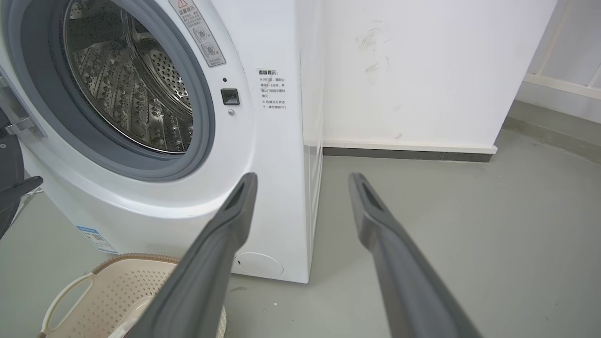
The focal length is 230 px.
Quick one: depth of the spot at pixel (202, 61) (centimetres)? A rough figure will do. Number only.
30
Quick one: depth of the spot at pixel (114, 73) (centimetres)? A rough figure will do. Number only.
60
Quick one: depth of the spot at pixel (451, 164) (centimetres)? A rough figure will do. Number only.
94
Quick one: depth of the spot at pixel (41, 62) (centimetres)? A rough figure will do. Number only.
36
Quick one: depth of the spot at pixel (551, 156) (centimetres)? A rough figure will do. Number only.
94
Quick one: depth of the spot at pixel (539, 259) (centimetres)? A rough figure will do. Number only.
59
